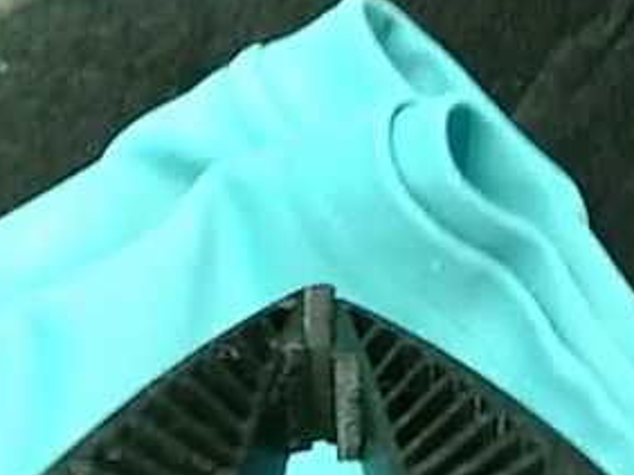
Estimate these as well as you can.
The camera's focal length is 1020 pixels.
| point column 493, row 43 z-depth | 18 cm |
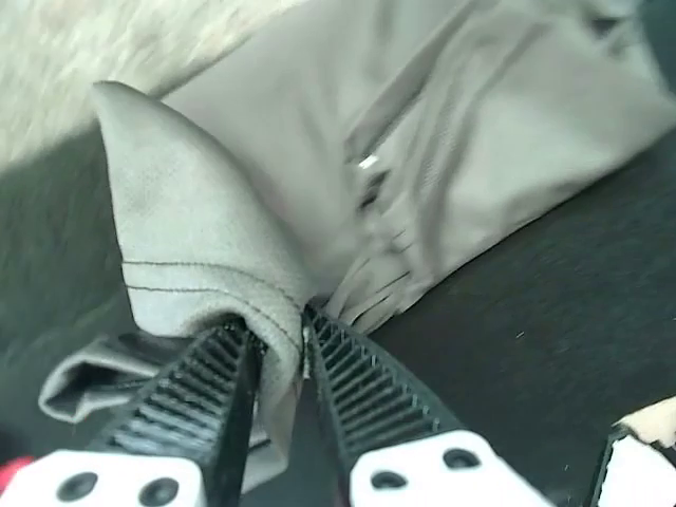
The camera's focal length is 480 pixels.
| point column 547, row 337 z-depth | 24 cm |
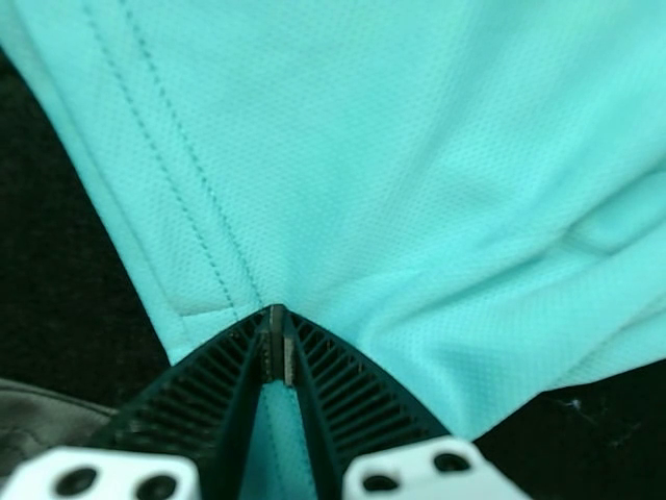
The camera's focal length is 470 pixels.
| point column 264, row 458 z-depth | 12 cm |
